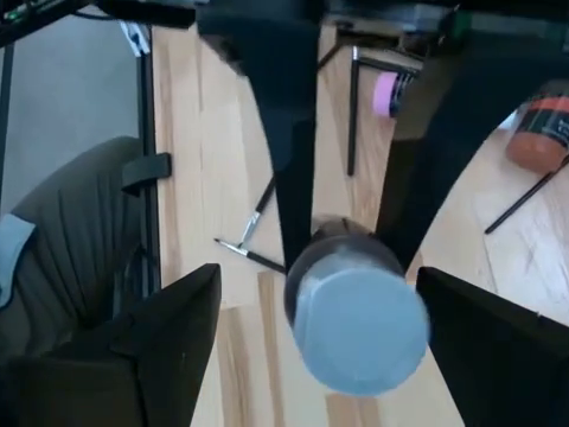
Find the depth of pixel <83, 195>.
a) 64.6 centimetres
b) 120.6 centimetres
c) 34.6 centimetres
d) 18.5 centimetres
a
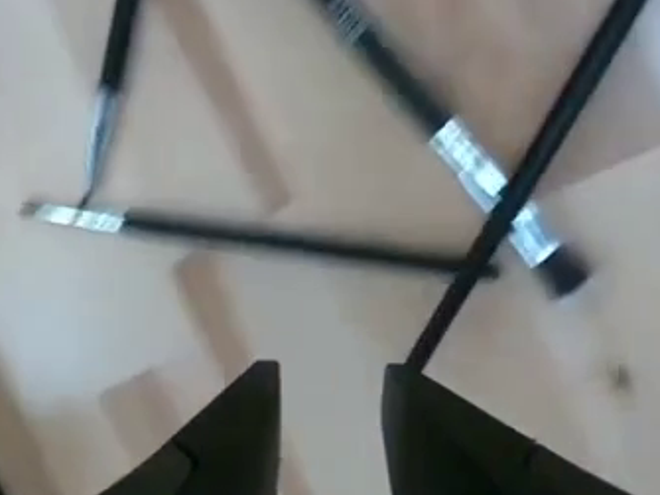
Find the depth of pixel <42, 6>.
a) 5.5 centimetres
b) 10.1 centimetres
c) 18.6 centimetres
c
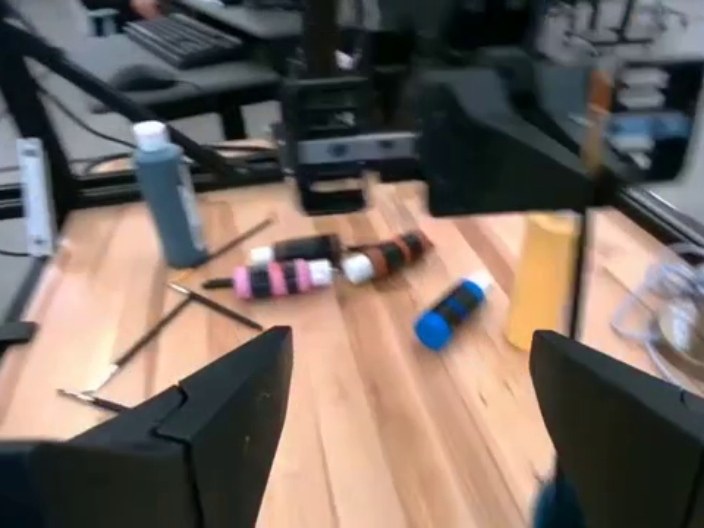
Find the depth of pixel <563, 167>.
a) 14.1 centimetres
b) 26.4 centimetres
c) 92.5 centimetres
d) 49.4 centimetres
a
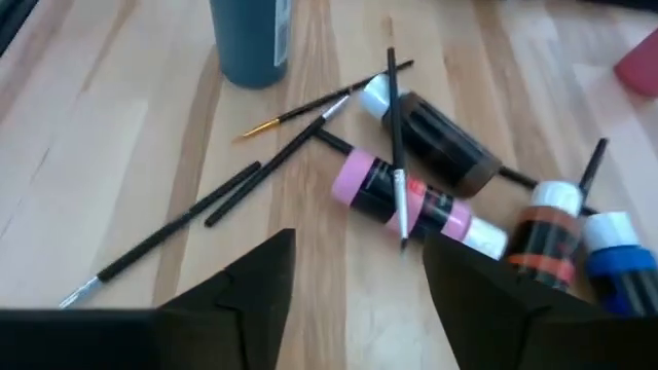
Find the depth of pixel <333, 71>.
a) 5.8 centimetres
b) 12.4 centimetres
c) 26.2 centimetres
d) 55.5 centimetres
c
